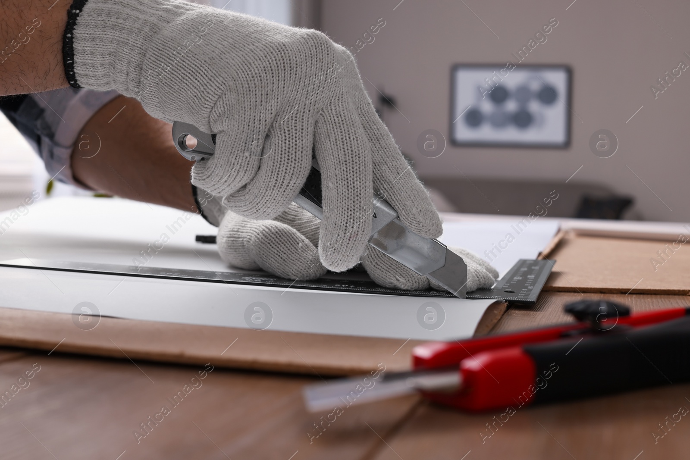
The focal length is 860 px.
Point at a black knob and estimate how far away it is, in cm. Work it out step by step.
Location: (596, 310)
Edge pixels: (565, 310), (629, 311)
Apparent size = √((629 − 565)² + (311 − 310)²) = 64 px
True size ≈ 2.4 cm
Depth = focal length × true size / apparent size = 860 × 2.4 / 64 = 32.2 cm
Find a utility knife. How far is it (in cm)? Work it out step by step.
Location: (381, 220)
Edge pixels: (172, 125), (466, 276)
Apparent size = √((466 − 172)² + (276 − 125)²) = 331 px
True size ≈ 16.4 cm
Depth = focal length × true size / apparent size = 860 × 16.4 / 331 = 42.6 cm
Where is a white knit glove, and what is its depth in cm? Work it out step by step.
Location: (303, 255)
Edge pixels: (218, 234), (495, 280)
Apparent size = √((495 − 218)² + (280 − 234)²) = 281 px
True size ≈ 15.3 cm
Depth = focal length × true size / apparent size = 860 × 15.3 / 281 = 46.8 cm
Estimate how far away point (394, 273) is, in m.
0.448
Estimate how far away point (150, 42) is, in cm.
41.4
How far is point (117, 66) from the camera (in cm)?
42.0
